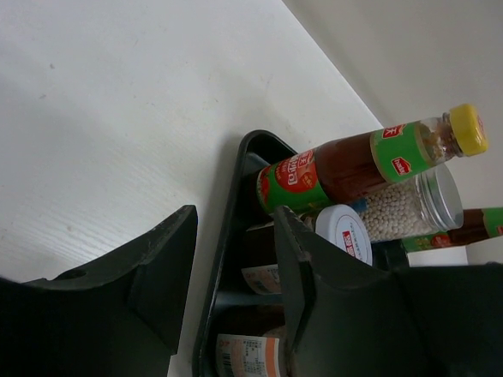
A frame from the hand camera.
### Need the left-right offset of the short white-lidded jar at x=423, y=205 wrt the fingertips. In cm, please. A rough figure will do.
Right by 14 centimetres.

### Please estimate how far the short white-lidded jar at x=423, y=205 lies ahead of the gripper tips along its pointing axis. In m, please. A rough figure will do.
0.07 metres.

